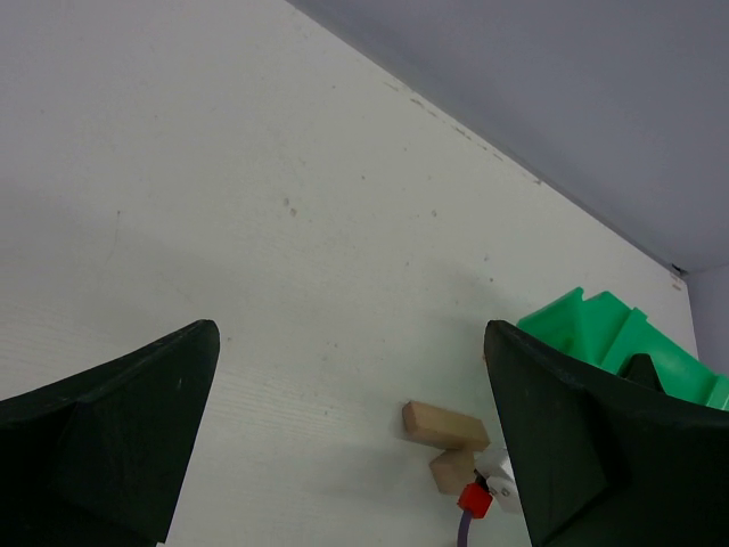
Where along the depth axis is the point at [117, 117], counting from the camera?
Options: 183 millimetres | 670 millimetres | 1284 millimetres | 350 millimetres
350 millimetres
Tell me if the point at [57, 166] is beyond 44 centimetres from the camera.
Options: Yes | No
No
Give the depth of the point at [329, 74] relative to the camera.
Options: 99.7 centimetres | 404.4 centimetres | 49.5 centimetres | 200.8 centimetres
49.5 centimetres
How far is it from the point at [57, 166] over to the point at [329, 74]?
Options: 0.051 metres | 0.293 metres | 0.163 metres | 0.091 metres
0.293 metres
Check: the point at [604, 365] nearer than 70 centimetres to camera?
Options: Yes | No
Yes
